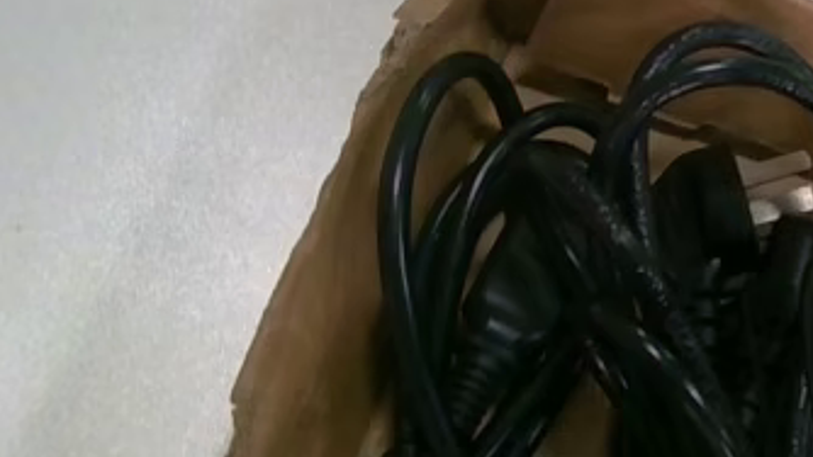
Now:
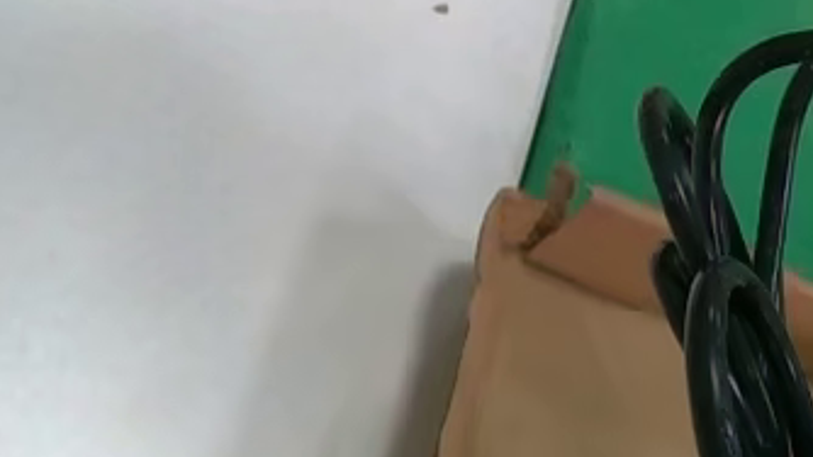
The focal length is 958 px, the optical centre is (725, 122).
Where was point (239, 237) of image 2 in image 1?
out of view
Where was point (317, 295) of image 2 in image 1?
out of view
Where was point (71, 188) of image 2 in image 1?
out of view
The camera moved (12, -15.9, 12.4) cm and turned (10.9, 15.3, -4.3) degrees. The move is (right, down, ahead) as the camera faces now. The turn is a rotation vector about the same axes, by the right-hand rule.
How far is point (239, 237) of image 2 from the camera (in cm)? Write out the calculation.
In image 1: out of view, so can't triangulate
Depth by eye ~ 31.9 cm
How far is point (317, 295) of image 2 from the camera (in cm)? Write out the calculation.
In image 1: out of view, so can't triangulate
Depth by eye ~ 32.6 cm
